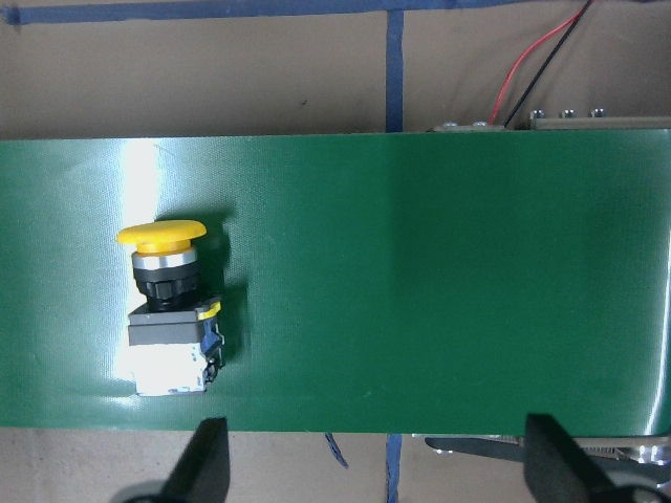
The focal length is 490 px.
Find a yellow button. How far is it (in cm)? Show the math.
Location: (166, 236)
Edge pixels: (160, 221), (162, 253)
Size in the image = √((162 - 160)² + (253 - 221)²) = 32 px
Physical size ≈ 1.5 cm
Distance from the camera = focal length · physical size / size in the image = 490 · 1.5 / 32 = 23.0 cm
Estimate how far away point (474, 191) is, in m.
0.23
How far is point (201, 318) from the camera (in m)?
0.22
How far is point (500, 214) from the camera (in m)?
0.23
